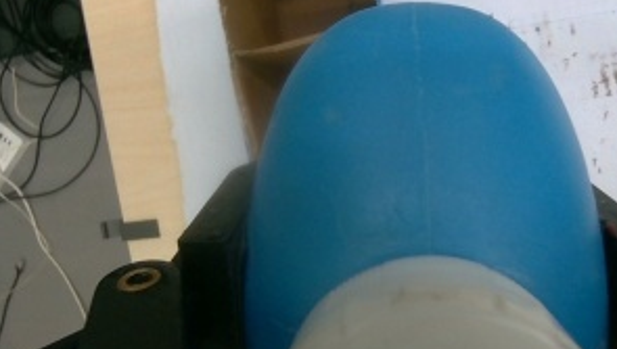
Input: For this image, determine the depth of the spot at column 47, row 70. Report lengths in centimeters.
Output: about 117.6 cm
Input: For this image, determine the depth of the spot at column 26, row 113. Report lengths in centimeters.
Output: about 120.3 cm
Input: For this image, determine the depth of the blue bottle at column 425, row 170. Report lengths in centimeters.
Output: about 7.0 cm
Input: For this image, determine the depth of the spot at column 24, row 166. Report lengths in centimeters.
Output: about 123.2 cm
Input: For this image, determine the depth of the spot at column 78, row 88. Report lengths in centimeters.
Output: about 117.5 cm
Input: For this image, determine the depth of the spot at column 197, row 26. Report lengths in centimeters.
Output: about 46.0 cm
